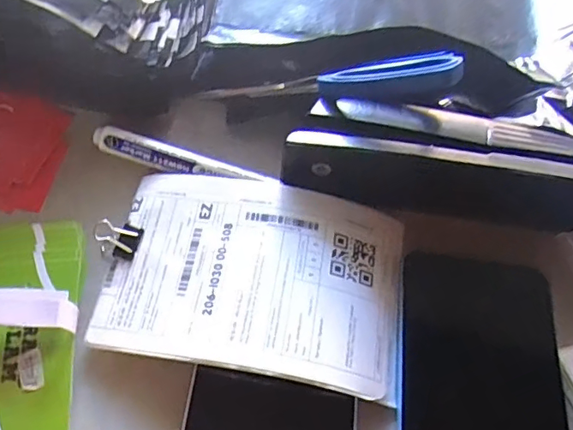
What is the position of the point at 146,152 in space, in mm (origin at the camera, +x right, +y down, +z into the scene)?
(-81, -36, 297)

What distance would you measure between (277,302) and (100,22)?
0.587 feet

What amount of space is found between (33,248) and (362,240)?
174 mm

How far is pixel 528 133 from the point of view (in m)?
0.286

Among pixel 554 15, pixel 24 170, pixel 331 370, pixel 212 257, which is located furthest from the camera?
pixel 554 15

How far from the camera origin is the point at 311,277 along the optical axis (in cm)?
26.0

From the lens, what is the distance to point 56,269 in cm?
26.4

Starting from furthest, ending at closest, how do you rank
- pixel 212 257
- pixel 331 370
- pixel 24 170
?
pixel 24 170
pixel 212 257
pixel 331 370

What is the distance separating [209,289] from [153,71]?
13.2cm

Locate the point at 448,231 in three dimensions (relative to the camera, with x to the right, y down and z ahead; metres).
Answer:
(0.094, 0.010, 0.311)

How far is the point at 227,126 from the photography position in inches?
12.72

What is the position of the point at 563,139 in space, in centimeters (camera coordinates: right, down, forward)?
(14.5, -4.0, 28.4)

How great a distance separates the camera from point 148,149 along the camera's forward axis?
0.974 feet

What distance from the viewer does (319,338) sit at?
0.247 m

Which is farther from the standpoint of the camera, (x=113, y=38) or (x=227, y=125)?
(x=227, y=125)

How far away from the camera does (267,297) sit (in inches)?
9.94

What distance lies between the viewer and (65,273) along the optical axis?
26.3cm

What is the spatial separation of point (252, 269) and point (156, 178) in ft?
0.271

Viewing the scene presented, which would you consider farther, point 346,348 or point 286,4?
point 286,4

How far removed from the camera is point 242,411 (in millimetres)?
461

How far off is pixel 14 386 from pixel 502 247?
10.20 inches

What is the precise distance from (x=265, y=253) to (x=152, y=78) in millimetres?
123
